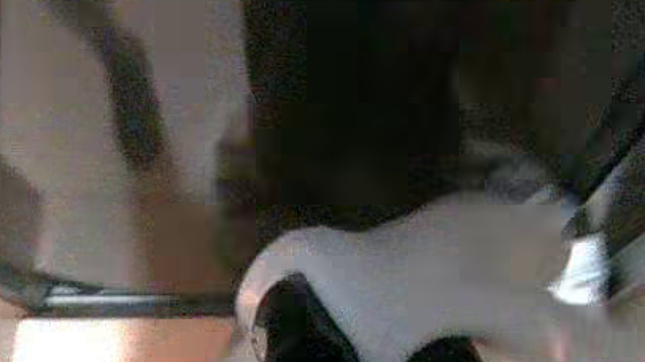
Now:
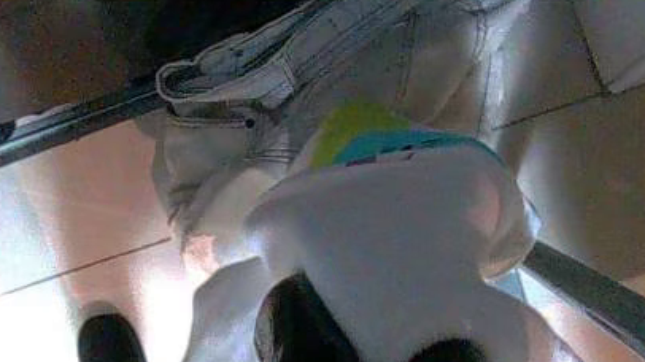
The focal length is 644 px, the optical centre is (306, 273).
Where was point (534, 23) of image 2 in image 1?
hidden
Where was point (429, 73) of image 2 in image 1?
out of view
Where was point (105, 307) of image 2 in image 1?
out of view
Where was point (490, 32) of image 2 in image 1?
hidden
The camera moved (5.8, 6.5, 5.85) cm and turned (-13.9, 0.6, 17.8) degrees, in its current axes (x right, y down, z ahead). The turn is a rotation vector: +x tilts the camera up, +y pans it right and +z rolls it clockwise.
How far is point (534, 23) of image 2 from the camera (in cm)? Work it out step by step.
Match in image 1: hidden, so can't triangulate
Depth: about 59.8 cm
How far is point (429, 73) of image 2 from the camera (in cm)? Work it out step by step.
Match in image 1: out of view, so can't triangulate
Depth: about 52.1 cm
